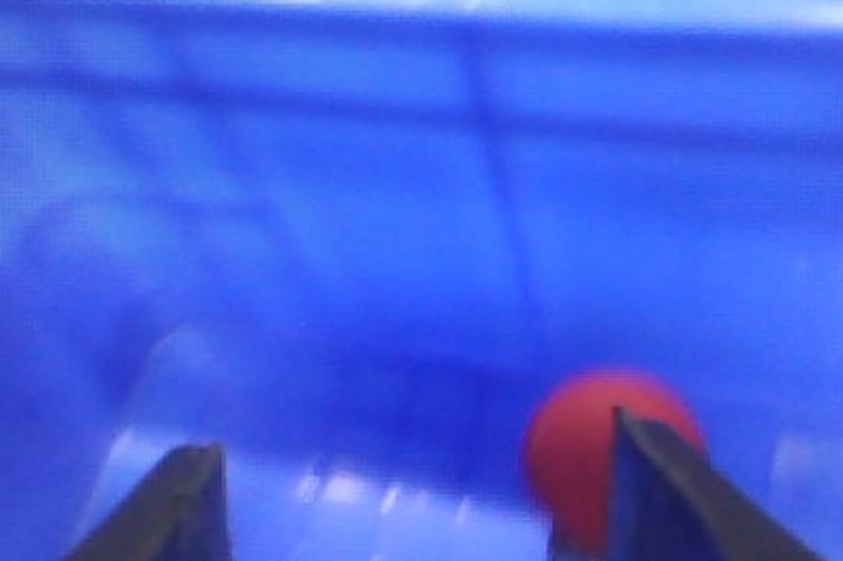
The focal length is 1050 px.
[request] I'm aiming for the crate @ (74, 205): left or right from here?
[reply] Left
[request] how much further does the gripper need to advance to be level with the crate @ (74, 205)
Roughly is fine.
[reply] 6 in
